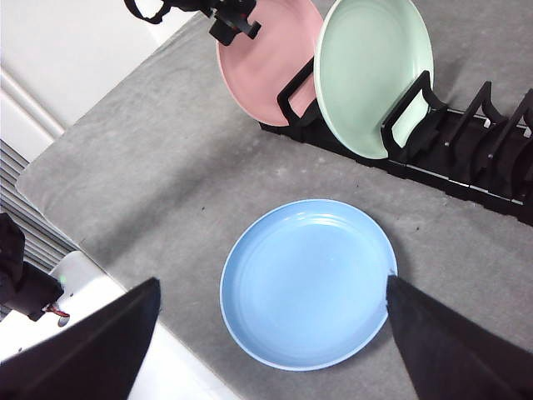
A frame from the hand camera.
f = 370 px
Would turning the camera right swing it away from or toward the dish rack at (469, 154)?
=> toward
Suppose the green plate at (375, 45) gets flicked horizontally so it leaves the picture as soon as possible. Does it go right or left?
=> right
Would lifting the dish rack at (469, 154) straight up in the picture leave it on the right side of the image?
=> yes
